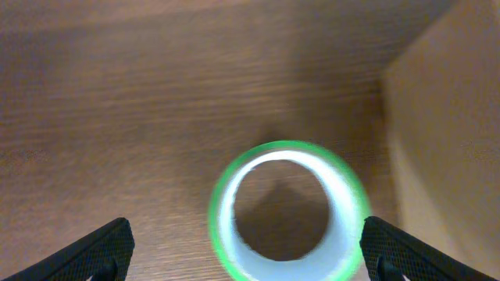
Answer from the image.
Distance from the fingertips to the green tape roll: 8.2 centimeters.
